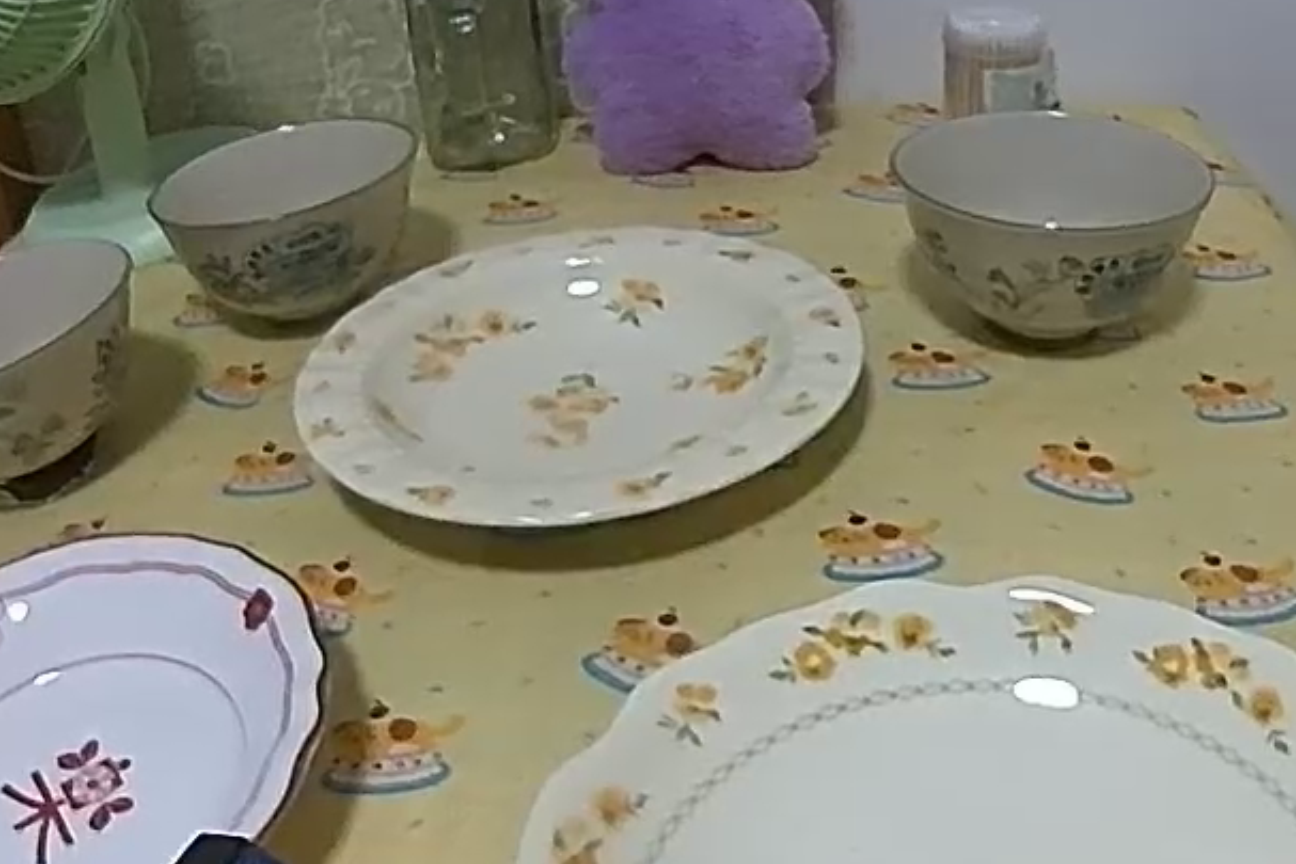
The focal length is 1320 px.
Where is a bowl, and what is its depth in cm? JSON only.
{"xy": [1060, 250], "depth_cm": 46.2}
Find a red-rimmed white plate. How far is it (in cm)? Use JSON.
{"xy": [3, 779], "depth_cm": 32.4}
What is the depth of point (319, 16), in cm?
73.4
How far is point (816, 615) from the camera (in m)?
0.34
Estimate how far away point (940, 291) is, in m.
0.56
